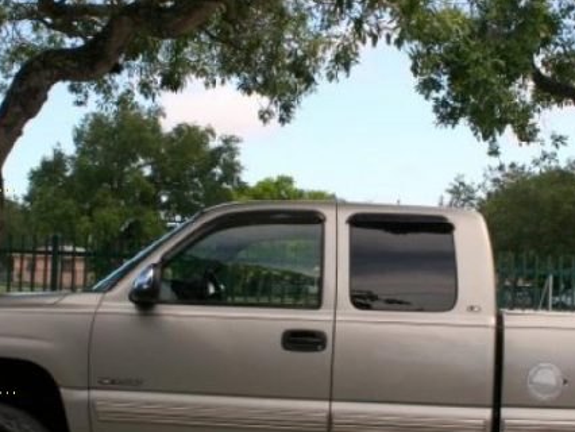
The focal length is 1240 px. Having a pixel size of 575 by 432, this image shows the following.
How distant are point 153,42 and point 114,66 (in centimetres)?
126

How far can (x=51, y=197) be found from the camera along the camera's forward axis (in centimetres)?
4765

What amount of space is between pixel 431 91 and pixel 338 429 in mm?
8898

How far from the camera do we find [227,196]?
39740mm

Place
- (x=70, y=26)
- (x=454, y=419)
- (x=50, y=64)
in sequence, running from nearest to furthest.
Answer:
(x=454, y=419), (x=50, y=64), (x=70, y=26)

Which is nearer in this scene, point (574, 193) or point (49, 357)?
point (49, 357)

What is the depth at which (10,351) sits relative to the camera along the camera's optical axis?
6.91 meters

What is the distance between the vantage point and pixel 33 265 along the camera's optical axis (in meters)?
12.9

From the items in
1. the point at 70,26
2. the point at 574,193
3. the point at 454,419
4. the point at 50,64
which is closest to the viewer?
the point at 454,419

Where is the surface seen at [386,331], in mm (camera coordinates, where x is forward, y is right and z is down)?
(6708, 539, 626)

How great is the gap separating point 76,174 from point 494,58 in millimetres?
38930

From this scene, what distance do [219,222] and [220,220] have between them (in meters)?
0.01

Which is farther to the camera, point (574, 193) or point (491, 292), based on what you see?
point (574, 193)

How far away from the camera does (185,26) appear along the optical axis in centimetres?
1142

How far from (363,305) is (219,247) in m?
0.90

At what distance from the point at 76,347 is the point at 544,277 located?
6720 mm

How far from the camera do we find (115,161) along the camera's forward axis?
50.7m

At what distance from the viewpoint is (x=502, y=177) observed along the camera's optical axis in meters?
60.8

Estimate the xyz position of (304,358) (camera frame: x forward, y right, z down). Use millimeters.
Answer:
(6723, 93, 770)

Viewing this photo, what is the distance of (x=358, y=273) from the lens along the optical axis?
6.92 meters

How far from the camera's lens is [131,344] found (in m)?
6.87

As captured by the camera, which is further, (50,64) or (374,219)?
(50,64)

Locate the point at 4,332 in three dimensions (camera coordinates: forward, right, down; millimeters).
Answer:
(6940, -1546, 640)
